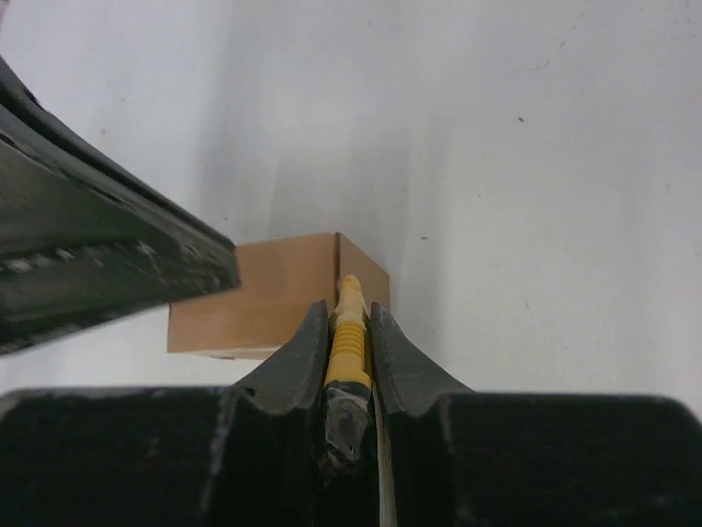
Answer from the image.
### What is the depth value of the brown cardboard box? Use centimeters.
23.9

